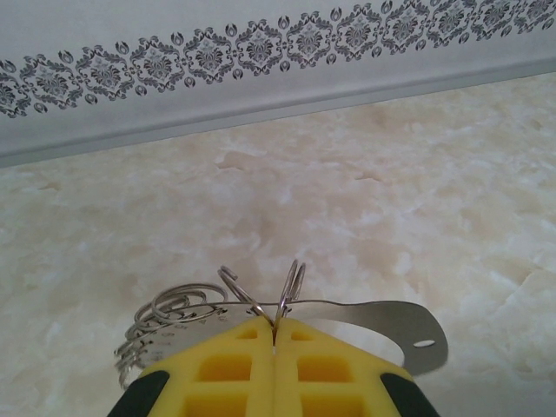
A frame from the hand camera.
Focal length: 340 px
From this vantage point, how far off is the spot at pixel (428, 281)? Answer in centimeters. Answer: 31.9 centimeters.
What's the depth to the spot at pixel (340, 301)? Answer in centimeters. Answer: 31.3 centimeters.
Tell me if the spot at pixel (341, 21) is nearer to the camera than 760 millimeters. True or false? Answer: True.
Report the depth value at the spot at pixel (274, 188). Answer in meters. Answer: 0.382 meters.
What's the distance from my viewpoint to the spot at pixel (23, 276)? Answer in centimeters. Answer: 34.0 centimeters.
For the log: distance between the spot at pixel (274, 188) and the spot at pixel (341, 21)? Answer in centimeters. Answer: 21.0 centimeters.
